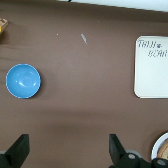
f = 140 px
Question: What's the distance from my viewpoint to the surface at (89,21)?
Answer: 58.3 cm

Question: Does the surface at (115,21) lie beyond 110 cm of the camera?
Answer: No

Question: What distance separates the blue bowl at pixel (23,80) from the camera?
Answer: 54.7 cm

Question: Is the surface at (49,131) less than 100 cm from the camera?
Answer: Yes

